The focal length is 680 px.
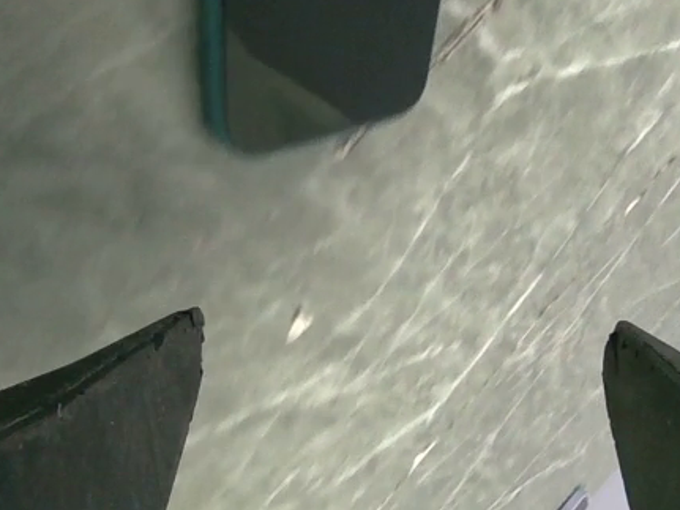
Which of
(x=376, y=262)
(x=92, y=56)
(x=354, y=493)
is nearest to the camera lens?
(x=92, y=56)

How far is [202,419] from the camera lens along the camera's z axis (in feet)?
0.779

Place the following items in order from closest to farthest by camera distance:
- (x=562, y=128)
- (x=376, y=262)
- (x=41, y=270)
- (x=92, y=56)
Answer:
(x=92, y=56) < (x=41, y=270) < (x=376, y=262) < (x=562, y=128)

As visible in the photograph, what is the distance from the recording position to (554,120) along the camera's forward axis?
285mm

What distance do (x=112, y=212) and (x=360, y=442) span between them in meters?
0.195

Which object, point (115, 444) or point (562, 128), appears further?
point (562, 128)

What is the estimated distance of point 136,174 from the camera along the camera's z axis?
0.560 ft

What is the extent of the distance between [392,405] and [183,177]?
0.186m

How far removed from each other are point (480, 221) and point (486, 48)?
83mm

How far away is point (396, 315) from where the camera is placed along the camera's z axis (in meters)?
0.285

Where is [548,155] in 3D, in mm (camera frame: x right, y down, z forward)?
(94, -45, 297)

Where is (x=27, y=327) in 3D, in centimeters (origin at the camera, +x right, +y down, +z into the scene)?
(-7.4, 1.7, 17.4)

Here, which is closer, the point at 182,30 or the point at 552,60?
the point at 182,30

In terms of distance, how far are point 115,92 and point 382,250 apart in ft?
0.400

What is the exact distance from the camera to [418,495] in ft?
1.368

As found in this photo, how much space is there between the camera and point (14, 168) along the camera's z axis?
5.95 inches

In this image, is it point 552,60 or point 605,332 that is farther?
point 605,332

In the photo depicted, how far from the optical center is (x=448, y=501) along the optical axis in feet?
1.519

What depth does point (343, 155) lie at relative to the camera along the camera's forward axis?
0.695 feet

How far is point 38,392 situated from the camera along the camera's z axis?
10.3 centimetres

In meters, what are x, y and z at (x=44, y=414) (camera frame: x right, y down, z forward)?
(-0.038, 0.021, 0.095)

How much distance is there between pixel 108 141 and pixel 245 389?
0.112m

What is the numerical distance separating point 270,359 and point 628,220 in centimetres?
26.9
